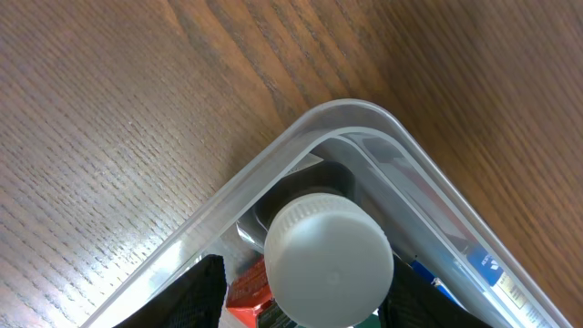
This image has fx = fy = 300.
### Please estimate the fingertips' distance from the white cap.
3.1 cm.

